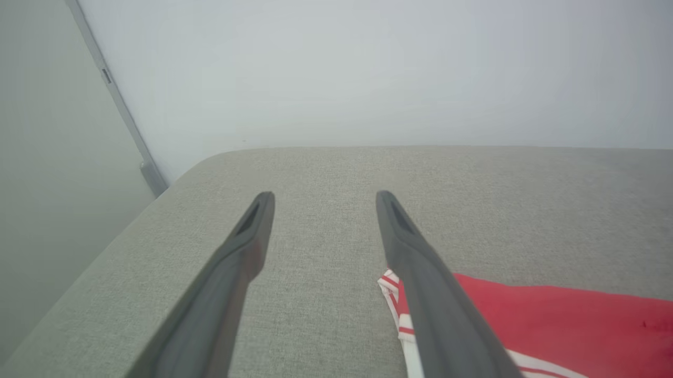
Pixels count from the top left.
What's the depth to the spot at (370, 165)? 44.5 centimetres
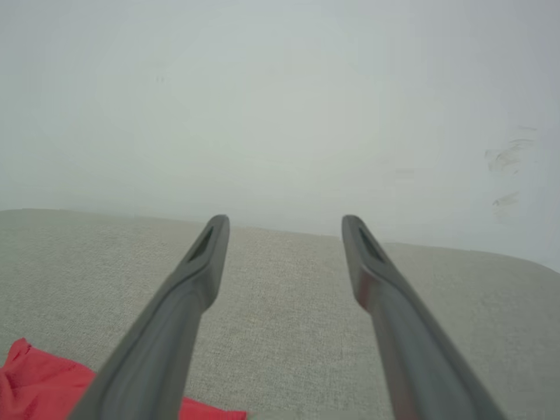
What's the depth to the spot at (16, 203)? 88.4 centimetres
